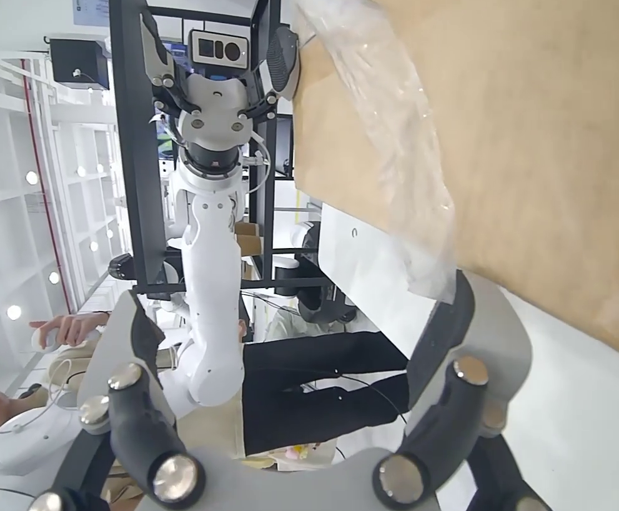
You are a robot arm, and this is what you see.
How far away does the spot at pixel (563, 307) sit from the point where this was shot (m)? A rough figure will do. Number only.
0.08
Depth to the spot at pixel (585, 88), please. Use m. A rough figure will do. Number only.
0.07
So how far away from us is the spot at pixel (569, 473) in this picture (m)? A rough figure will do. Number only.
0.22
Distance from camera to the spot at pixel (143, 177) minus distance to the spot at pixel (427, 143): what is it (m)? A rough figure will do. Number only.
0.62
